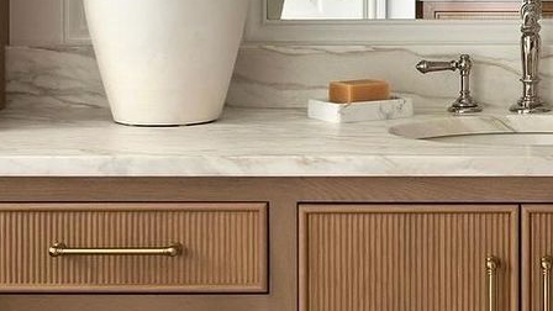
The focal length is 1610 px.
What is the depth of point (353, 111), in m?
2.549
